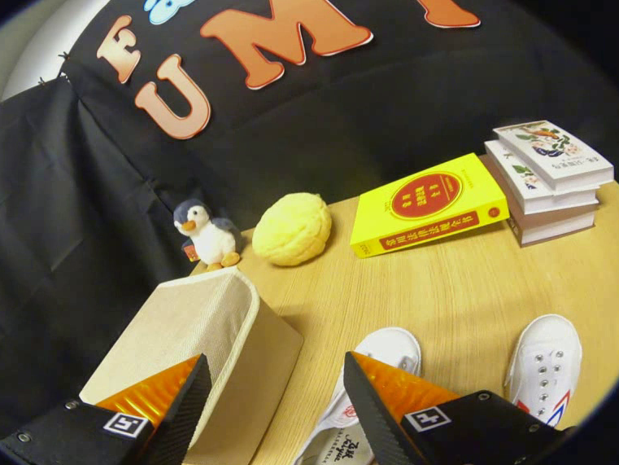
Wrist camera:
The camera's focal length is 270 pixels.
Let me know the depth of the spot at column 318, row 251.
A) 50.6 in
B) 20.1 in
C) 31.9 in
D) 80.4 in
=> B
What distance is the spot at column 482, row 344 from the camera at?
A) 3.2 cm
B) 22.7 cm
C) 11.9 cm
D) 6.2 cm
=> B
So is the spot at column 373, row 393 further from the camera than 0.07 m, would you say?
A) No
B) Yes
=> B
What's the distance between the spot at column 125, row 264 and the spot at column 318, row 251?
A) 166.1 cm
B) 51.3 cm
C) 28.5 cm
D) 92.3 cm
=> D
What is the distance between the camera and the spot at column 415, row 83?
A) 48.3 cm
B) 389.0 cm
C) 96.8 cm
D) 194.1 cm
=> A
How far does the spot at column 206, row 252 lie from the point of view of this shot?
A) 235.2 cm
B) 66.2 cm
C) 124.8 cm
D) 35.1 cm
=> B
